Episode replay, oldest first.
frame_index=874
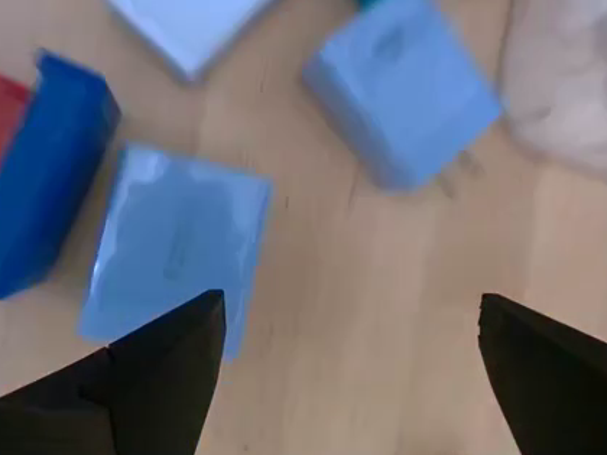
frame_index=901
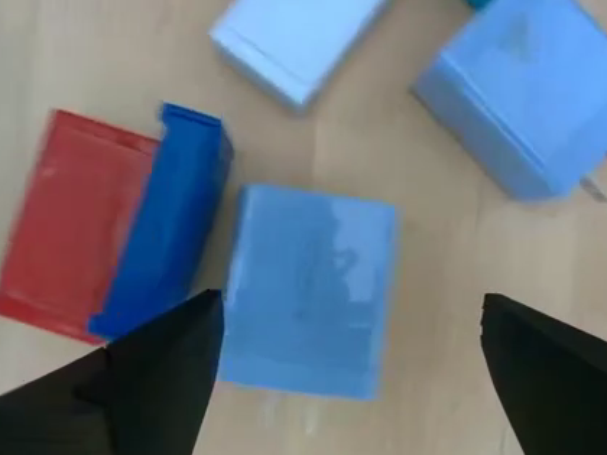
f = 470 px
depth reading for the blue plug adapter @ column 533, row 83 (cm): 13
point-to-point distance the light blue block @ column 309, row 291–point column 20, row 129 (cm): 11
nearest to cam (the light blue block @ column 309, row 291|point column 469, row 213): light blue block @ column 309, row 291
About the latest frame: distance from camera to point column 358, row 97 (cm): 16
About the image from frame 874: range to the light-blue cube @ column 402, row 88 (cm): 15
